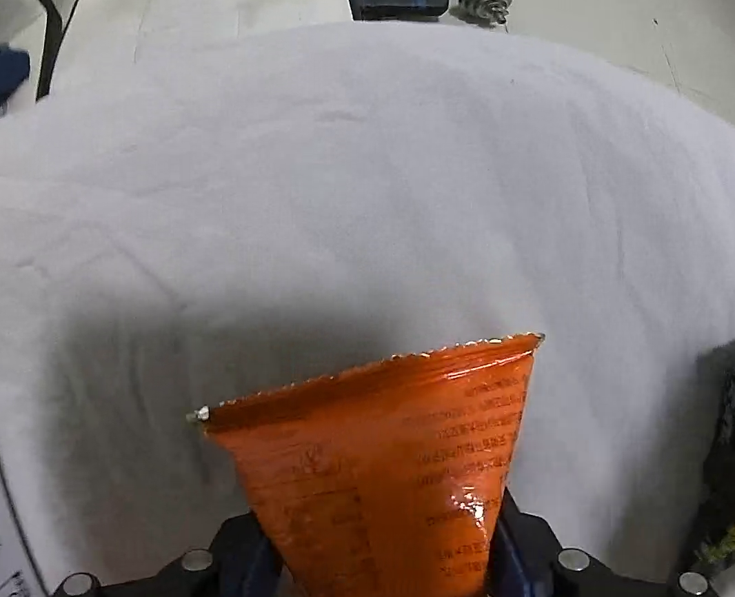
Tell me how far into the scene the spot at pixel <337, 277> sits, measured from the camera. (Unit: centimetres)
12.0 centimetres

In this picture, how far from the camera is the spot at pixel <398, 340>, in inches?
4.8 inches

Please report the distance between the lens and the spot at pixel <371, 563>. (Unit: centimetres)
7.3 centimetres

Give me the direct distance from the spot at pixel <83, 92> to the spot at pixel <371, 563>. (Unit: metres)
0.169 metres

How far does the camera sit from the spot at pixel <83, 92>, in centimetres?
11.3 centimetres

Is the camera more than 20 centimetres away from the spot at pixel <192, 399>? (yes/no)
no

